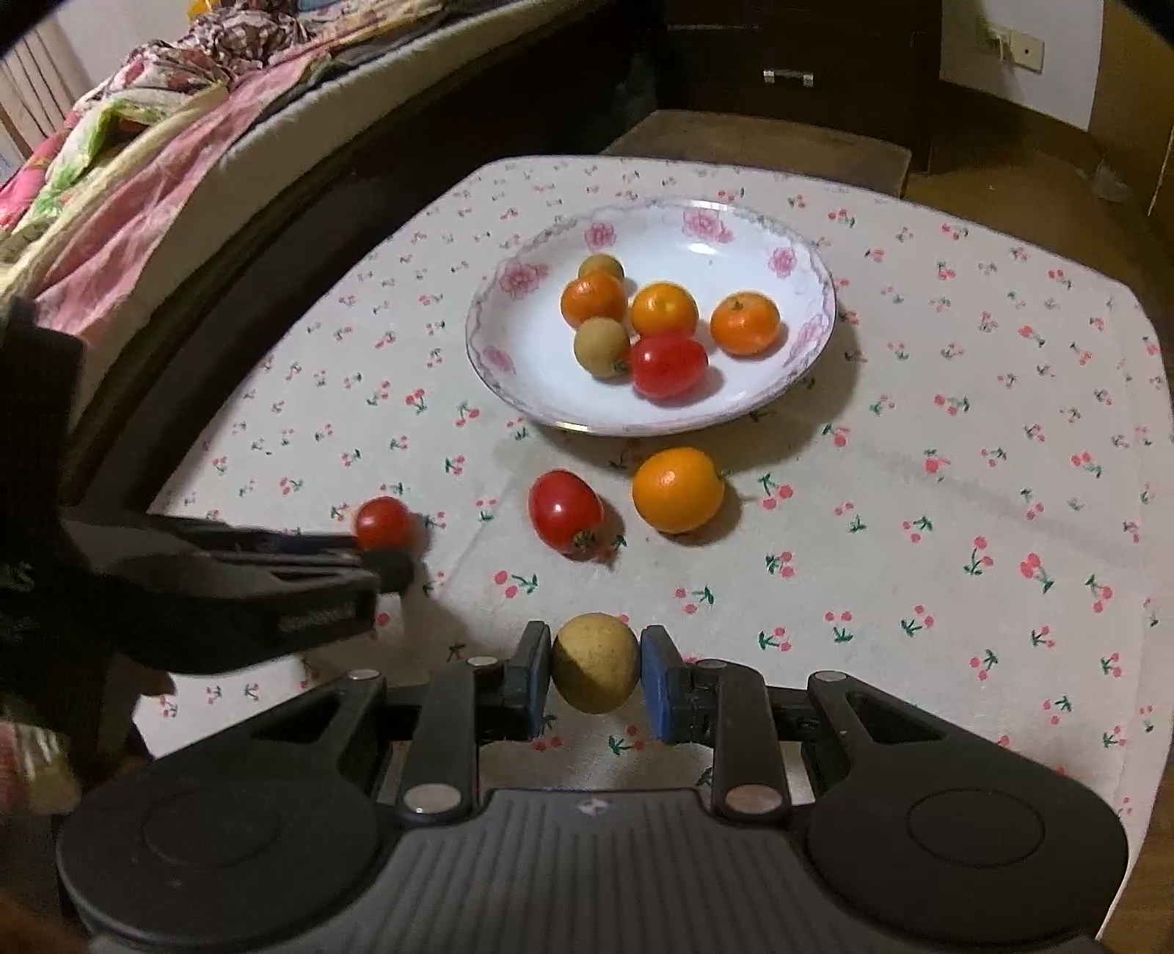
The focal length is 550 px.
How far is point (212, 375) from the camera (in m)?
0.346
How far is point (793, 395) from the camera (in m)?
0.243
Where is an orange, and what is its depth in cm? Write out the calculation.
Location: (679, 492)
Endpoints: (638, 511), (716, 470)
Apparent size = √((716 − 638)² + (511 − 470)²) = 88 px
Real size ≈ 3.4 cm
Depth = focal length × real size / apparent size = 550 × 3.4 / 88 = 21.2 cm
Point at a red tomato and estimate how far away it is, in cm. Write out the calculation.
Location: (564, 508)
Endpoints: (534, 482), (594, 542)
Apparent size = √((594 − 534)² + (542 − 482)²) = 85 px
Real size ≈ 3.4 cm
Depth = focal length × real size / apparent size = 550 × 3.4 / 85 = 22.0 cm
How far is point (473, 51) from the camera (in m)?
0.462
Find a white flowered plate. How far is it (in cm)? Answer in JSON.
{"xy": [715, 249], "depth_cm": 29.0}
